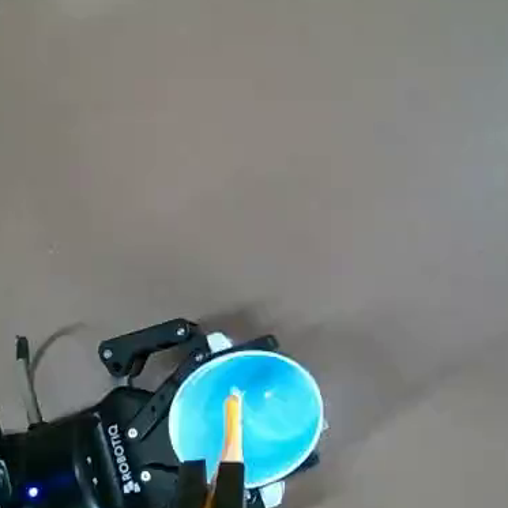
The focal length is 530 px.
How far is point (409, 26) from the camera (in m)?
0.342
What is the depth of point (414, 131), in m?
0.338
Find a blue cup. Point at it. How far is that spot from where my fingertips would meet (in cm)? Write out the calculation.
Where the fingertips would meet: at (216, 484), depth ≈ 15.6 cm
Blue cup: at (281, 399), depth ≈ 29.3 cm
Ahead = object depth - fingertip depth = 29.3 - 15.6 = 13.7 cm
Right of the fingertips ≈ 2.8 cm
Down from the fingertips ≈ 0.1 cm
Total distance = √(ahead² + right² + down²) = √(13.7² + 2.8² + 0.1²) = 14.0 cm
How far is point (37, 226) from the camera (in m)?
0.412
